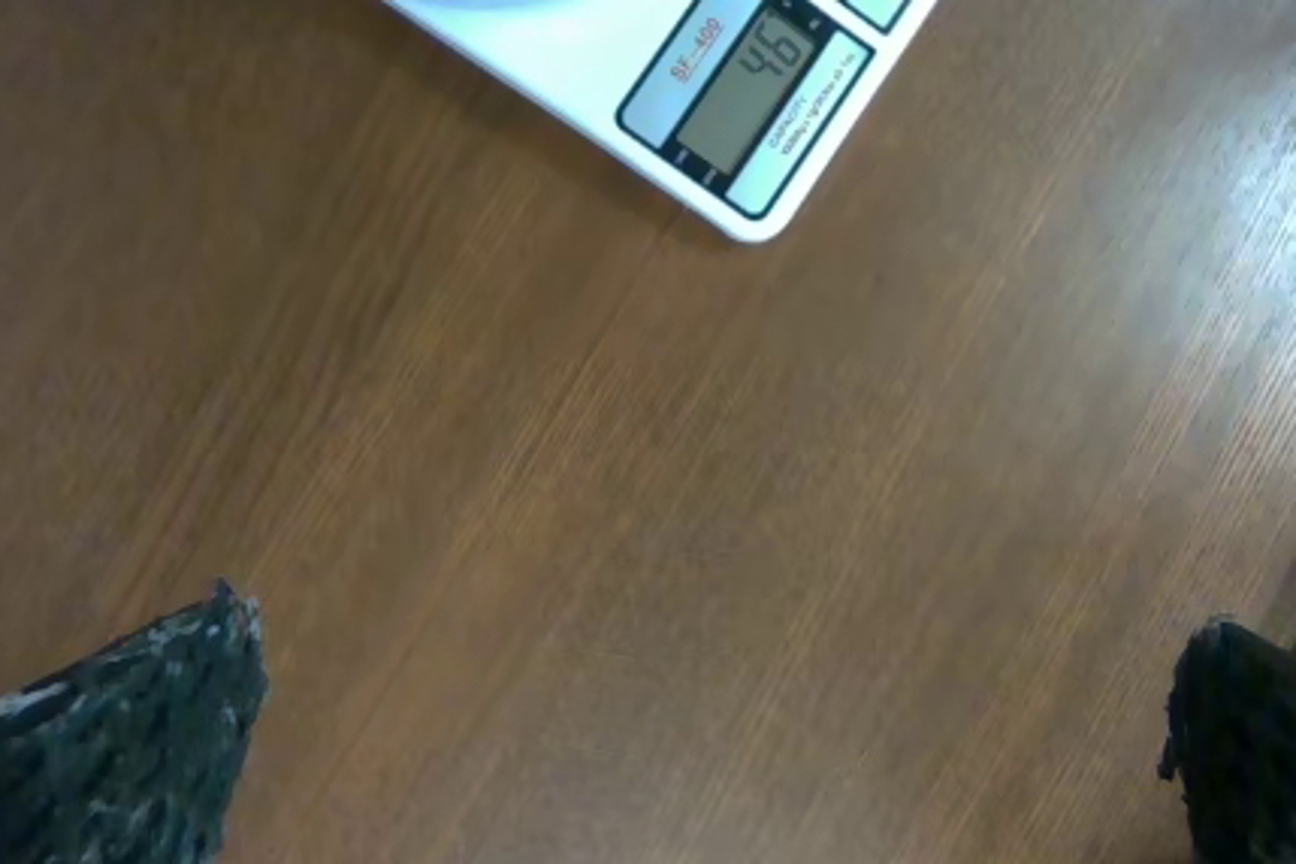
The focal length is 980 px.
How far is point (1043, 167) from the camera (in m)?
0.33
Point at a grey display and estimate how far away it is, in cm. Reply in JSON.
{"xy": [768, 61], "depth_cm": 30.8}
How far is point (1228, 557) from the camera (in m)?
0.32
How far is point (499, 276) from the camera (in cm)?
31.7
